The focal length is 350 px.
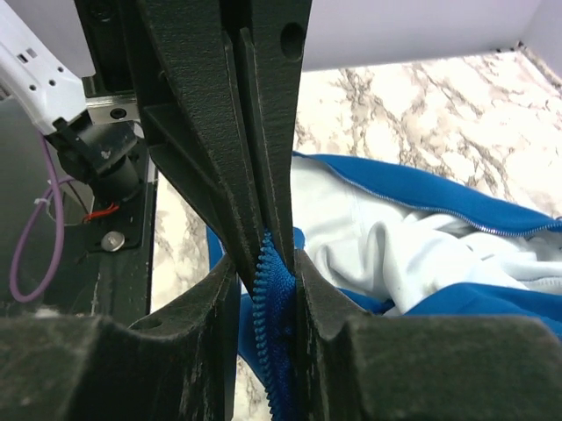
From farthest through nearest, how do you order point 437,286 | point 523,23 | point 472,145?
point 523,23 > point 472,145 > point 437,286

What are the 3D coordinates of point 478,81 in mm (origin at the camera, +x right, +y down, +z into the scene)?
(359, -244, 629)

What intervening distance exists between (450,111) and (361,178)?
0.245m

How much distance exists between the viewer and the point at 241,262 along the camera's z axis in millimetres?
112

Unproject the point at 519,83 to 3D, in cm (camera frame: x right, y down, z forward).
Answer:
(43.2, -23.7, 62.3)

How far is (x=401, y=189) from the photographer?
45.5 centimetres

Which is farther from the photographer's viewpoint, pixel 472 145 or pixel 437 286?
pixel 472 145

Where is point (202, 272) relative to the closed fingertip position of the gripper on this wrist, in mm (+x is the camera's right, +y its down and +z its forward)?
(-96, 55, 281)

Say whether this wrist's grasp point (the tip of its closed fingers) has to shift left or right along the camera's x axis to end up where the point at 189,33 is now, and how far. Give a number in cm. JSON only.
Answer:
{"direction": "left", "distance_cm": 1.7}

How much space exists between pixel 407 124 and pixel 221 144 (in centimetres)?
54.0

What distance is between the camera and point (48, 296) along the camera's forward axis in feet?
1.358

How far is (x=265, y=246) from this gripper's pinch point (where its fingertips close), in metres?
0.043

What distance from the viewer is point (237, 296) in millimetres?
118

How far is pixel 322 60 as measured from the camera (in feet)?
2.247

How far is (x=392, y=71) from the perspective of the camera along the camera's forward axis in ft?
2.127

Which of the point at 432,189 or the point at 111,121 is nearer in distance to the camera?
the point at 111,121

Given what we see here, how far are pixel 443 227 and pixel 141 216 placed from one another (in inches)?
15.32

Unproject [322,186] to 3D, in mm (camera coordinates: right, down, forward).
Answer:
(55, -37, 484)

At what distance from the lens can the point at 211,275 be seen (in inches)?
4.37

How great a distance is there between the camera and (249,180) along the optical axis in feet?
0.331

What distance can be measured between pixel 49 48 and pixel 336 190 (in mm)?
561

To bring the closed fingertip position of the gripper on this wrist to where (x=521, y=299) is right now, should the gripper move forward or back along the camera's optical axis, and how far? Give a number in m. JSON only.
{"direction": "forward", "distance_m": 0.170}

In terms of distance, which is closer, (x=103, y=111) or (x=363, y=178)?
(x=103, y=111)

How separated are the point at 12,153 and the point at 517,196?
0.772 meters

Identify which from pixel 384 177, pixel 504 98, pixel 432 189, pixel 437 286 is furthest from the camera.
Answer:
pixel 504 98

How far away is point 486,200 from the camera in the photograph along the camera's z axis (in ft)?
1.360

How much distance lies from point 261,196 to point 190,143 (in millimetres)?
32
